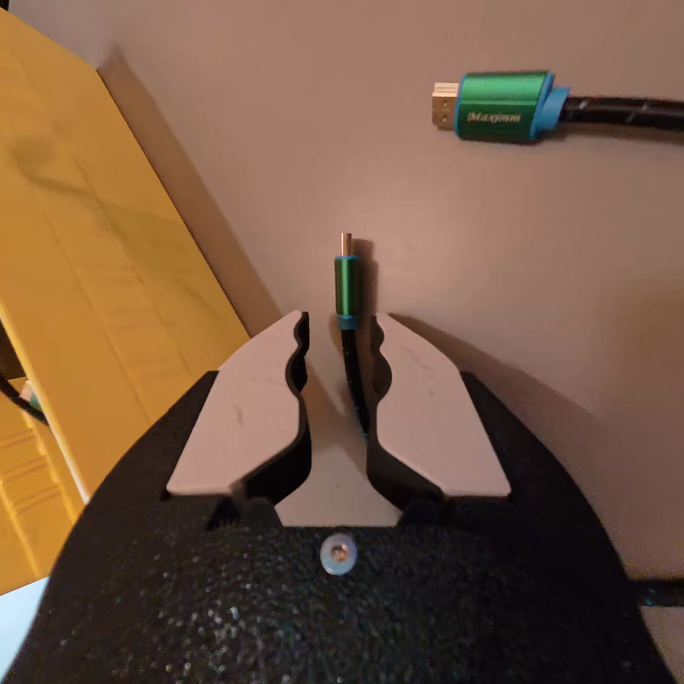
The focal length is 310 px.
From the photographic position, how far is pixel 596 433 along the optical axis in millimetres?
114

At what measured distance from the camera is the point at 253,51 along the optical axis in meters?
0.154

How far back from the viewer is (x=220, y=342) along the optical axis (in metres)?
0.162

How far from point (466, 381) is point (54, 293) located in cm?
13.9

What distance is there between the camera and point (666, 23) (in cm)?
9.0

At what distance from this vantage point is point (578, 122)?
98 millimetres

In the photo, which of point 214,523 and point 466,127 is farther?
point 466,127

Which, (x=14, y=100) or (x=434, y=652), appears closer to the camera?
(x=434, y=652)

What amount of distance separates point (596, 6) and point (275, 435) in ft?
0.527

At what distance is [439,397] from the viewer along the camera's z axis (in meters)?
0.084

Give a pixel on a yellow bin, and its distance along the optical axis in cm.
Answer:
(74, 253), 12.1 cm

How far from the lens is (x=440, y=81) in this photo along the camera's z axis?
11.9 centimetres

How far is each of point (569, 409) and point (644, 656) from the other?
89 millimetres

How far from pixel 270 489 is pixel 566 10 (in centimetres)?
16.8

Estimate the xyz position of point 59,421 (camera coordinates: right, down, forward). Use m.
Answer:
(-0.081, 0.023, 0.089)

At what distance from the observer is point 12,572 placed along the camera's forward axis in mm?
194

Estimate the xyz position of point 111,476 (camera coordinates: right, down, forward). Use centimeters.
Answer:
(-4.7, 2.8, 6.4)

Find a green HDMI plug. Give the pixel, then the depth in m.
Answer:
(346, 285), 0.135 m

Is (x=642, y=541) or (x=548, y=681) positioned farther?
(x=642, y=541)
